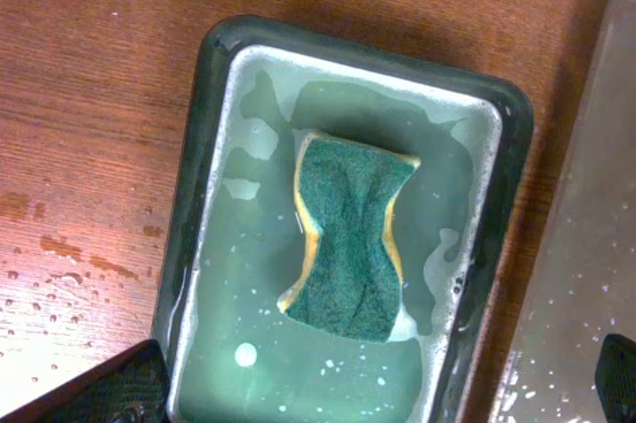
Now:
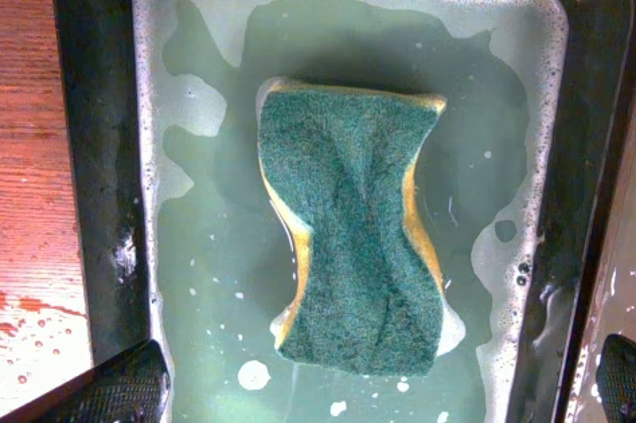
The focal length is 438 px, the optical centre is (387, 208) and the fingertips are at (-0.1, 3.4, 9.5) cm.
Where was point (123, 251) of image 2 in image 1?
[188, 230]
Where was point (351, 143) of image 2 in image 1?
[358, 178]
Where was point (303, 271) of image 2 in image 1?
[310, 260]
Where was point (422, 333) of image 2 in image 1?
[385, 313]
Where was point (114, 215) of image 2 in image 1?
[190, 203]
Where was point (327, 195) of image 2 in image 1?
[338, 208]
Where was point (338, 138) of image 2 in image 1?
[350, 174]
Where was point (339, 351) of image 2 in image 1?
[327, 317]
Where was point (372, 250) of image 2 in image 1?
[359, 250]
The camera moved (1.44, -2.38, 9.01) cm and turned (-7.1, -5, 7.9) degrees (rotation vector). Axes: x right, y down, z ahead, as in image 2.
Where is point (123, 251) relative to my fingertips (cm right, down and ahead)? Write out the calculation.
Match in image 1: (188, 230)
Lens distortion: small
With the camera's turn undone = (188, 230) rotated by (7.1, 5, -7.9) degrees = (234, 200)
Shift in x = 234 - 123 = 111 px
Pixels from centre = 234 - 387 = -153 px
Depth = (focal length * move right - pixels from centre * move ahead) / shift = (438 * 1.44 - (-153) * 9.01) / 111 = (630.72 - (-1378.53)) / 111 = 2009.25 / 111 = 18.1 cm
Right of the camera = (x - centre x) * depth / focal length = (123 - 387) * 18.1 / 438 = -10.9 cm
Down from the camera = (y - centre y) * depth / focal length = (251 - 208) * 18.1 / 438 = 1.8 cm
Offset = (right, down, depth) - fingertips = (-10.9, 1.8, 18.1) - (-0.1, 3.4, 9.5) = (-10.8, -1.6, 8.6) cm
Between the fingers? no
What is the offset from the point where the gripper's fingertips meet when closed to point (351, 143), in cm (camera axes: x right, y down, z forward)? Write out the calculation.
Match in image 1: (358, 178)
Lens distortion: small
With the camera's turn undone = (358, 178) rotated by (7.1, 5, -7.9) degrees = (388, 125)
Shift in x = 388 - 351 = 37 px
Pixels from centre = 388 - 387 = 1 px
Depth = (focal length * move right - pixels from centre * move ahead) / shift = (438 * 1.44 - 1 * 9.01) / 37 = (630.72 - 9.01) / 37 = 621.71 / 37 = 16.8 cm
Right of the camera = (x - centre x) * depth / focal length = (351 - 387) * 16.8 / 438 = -1.4 cm
Down from the camera = (y - centre y) * depth / focal length = (143 - 208) * 16.8 / 438 = -2.5 cm
Offset = (right, down, depth) - fingertips = (-1.4, -2.5, 16.8) - (-0.1, 3.4, 9.5) = (-1.3, -5.9, 7.3) cm
Between the fingers? no
